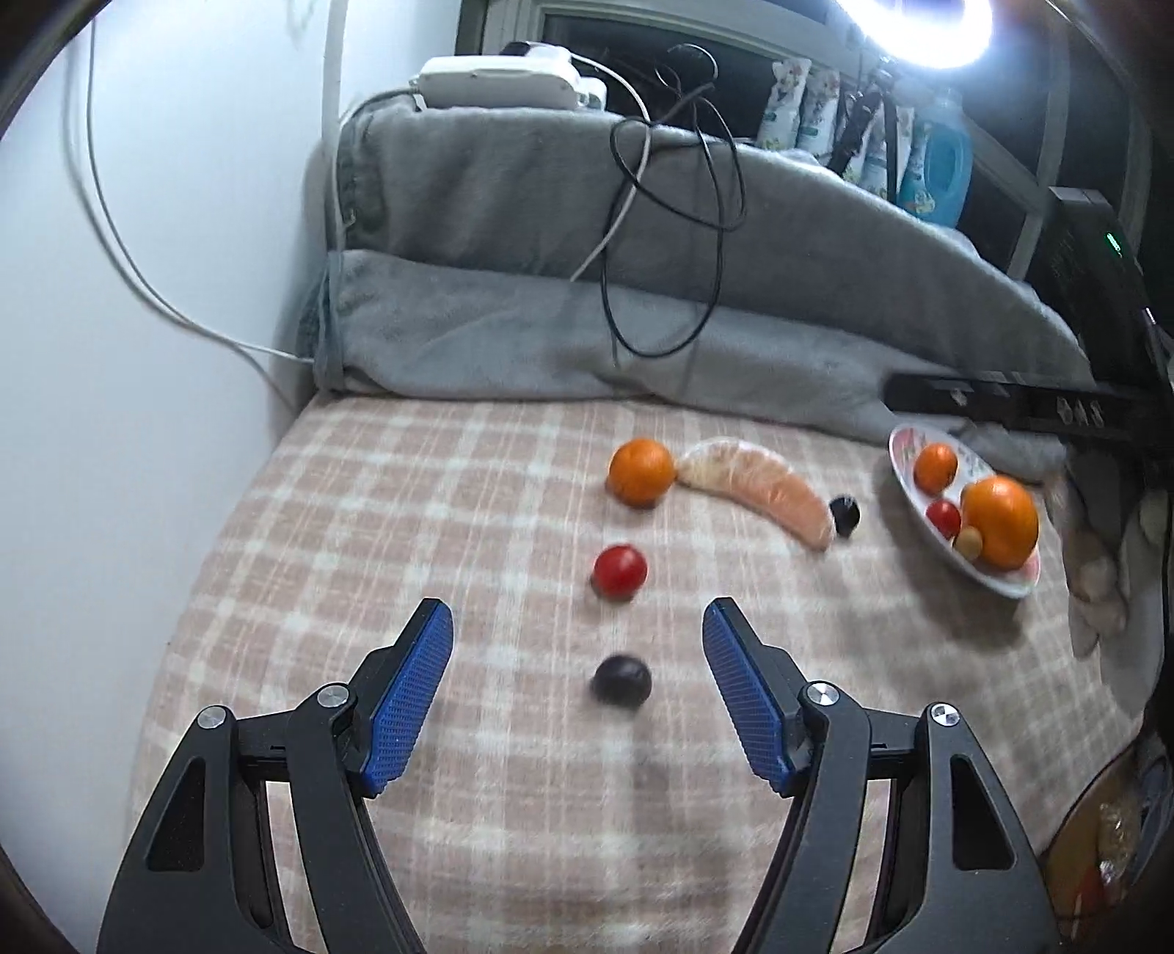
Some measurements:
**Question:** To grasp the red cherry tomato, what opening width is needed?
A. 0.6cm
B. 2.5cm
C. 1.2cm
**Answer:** B.

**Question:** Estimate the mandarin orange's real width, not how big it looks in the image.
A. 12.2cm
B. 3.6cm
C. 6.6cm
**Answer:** B.

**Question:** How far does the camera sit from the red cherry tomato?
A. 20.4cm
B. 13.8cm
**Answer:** A.

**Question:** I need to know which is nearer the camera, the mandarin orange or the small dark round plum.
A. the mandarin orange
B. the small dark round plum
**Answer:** B.

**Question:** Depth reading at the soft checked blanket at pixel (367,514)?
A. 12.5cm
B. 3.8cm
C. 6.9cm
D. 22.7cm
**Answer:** D.

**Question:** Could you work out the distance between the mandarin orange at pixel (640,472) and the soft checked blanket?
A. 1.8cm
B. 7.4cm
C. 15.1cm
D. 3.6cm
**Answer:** C.

